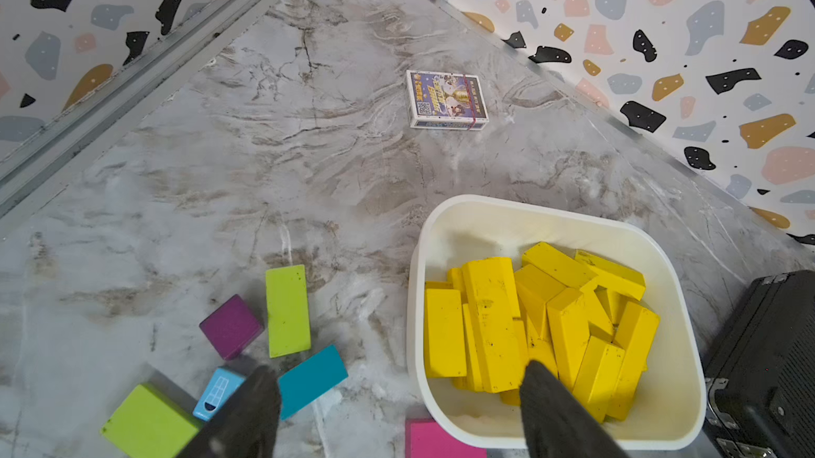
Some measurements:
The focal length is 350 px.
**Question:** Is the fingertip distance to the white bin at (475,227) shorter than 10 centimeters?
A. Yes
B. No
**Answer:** B.

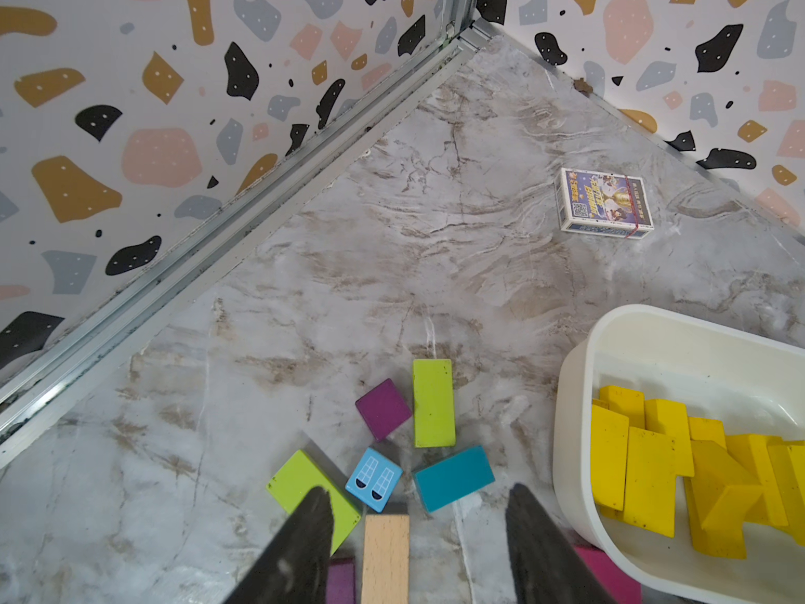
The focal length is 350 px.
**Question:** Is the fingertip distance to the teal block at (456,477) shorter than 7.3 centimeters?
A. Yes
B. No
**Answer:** B.

